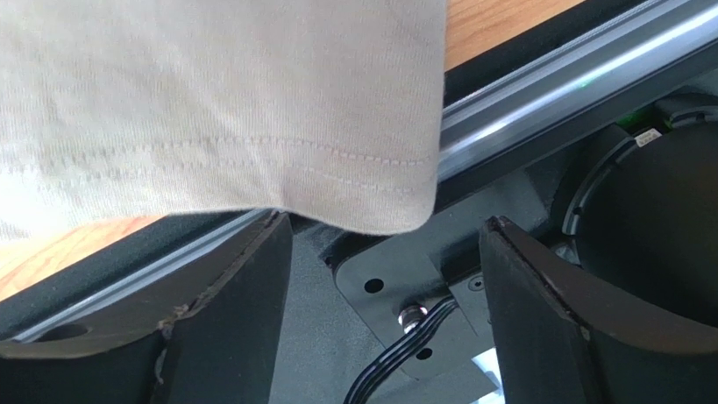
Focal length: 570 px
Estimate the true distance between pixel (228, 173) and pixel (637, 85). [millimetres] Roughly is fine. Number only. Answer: 118
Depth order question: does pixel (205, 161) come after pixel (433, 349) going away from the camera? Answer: no
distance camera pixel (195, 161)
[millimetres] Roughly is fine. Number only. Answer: 147
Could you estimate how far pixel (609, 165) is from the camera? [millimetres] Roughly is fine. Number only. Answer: 150
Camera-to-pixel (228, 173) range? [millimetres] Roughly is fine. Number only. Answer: 149
